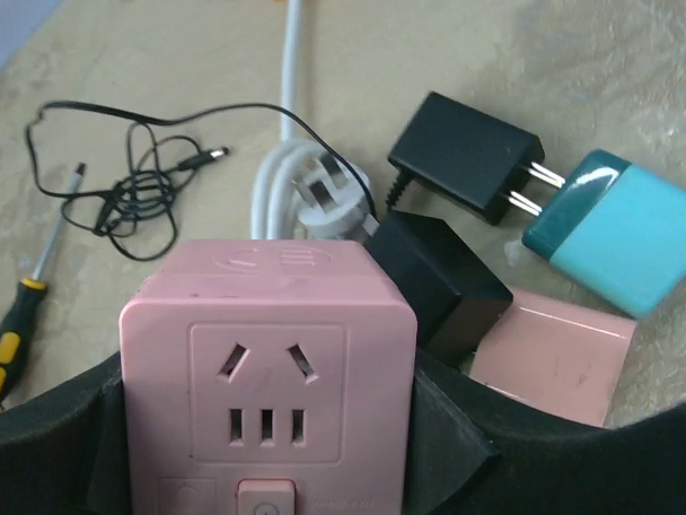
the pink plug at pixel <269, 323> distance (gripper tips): 6 centimeters.
